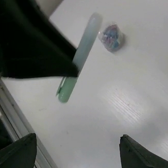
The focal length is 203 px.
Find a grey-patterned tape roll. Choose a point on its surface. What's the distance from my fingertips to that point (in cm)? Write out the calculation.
Where the fingertips would meet: pixel (77, 138), depth ≈ 14.9 cm
Grey-patterned tape roll: pixel (111, 36), depth ≈ 53.0 cm
Ahead = object depth − fingertip depth = 53.0 − 14.9 = 38.1 cm
Right of the fingertips ≈ 7.4 cm
Down from the fingertips ≈ -21.7 cm
Straight-line distance = √(ahead² + right² + down²) = √(38.1² + 7.4² + (-21.7)²) = 44.5 cm
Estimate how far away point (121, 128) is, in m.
0.492
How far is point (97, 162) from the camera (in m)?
0.500
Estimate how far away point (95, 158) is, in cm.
50.5
